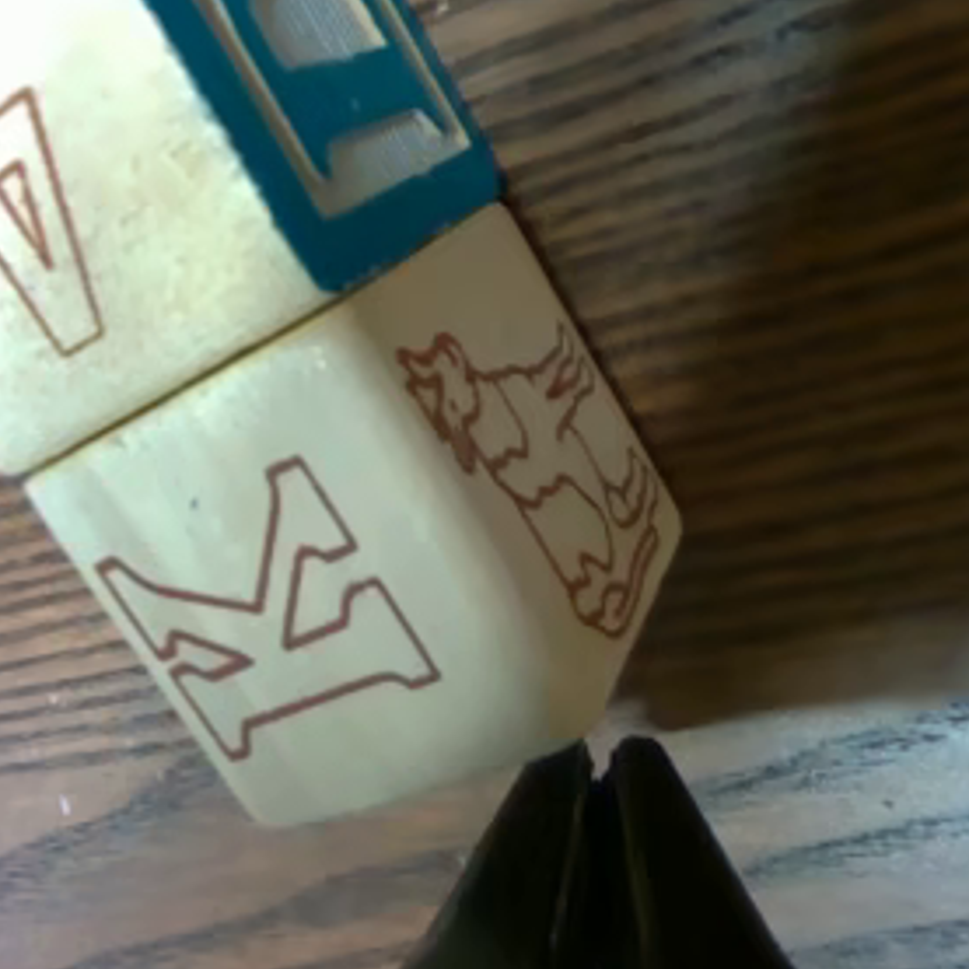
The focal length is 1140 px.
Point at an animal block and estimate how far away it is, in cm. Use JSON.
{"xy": [369, 533], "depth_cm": 6.8}
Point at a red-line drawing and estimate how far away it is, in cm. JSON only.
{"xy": [260, 669], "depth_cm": 7.4}
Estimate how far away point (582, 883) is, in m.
0.075
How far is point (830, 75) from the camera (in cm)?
8.1
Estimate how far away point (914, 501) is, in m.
0.091
